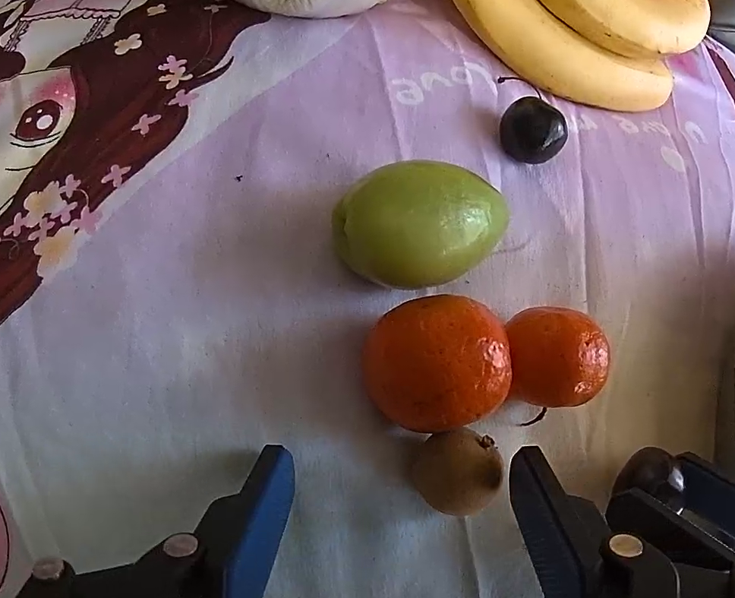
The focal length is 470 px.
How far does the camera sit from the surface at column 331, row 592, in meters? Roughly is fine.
0.11

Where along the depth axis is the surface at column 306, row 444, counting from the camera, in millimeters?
126

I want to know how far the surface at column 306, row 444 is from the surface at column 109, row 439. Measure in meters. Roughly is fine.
0.06

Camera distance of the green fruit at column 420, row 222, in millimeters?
125

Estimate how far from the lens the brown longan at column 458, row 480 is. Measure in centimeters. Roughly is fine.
11

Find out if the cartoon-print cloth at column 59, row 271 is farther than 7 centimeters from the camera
Yes.

